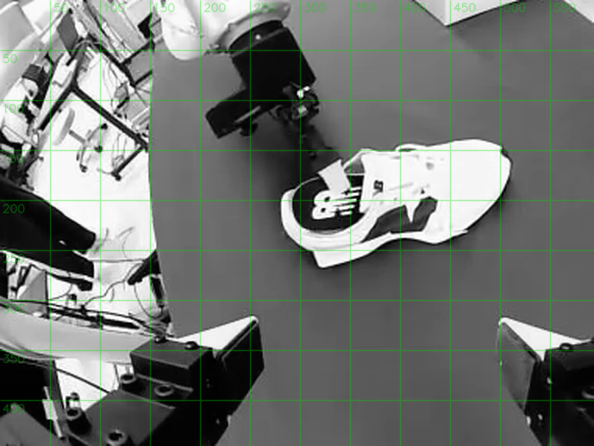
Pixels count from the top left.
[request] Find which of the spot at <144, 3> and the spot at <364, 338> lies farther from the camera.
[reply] spot at <144, 3>
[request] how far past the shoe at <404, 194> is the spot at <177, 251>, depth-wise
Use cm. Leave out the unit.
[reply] 22.5
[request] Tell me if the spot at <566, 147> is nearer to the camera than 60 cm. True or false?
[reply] true
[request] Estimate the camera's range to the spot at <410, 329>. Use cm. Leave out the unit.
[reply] 36.9
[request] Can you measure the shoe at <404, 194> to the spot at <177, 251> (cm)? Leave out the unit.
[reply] 41.0
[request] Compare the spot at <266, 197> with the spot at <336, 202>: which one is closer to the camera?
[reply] spot at <336, 202>
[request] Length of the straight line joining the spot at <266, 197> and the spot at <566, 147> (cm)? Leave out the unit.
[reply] 46.6
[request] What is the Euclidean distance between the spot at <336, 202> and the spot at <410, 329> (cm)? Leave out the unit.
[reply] 17.8
